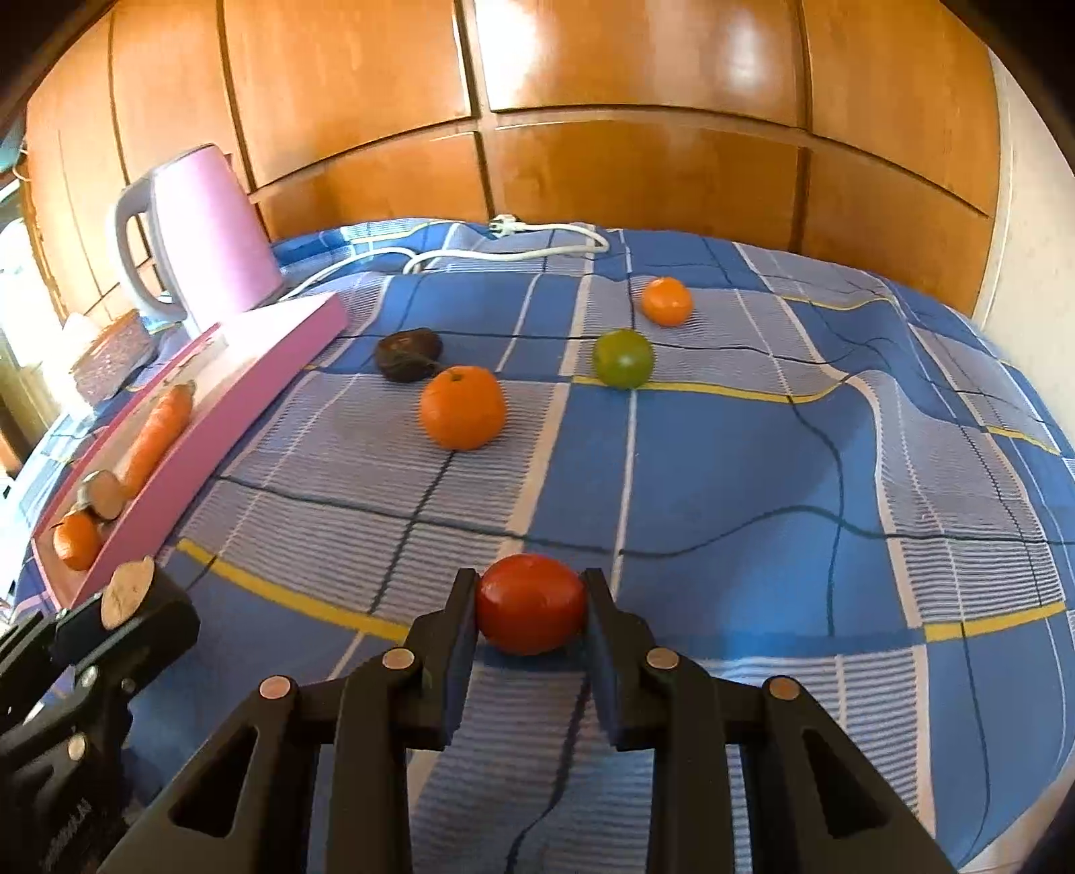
If the blue checked cloth at (834, 493) were pushed directly toward the centre of the photo, which way would it move in the image, left or right?
Left.
To set a cup down as far from the carrot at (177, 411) as possible, which side of the image should it go on, right or left?
Right.
Which would a vertical shutter slit moving right-to-left across the frame expose first, the carrot or the small orange at (461, 405)?
The small orange.
If y counts upward from the bottom of the image, does min(y of the carrot, y of the red tomato at (531, 599)) equal the y of the carrot?
No.
If I tell someone to run a cable straight from the camera to one object, which needs less cable, the green fruit at (621, 353) or the red tomato at (531, 599)?
The red tomato.
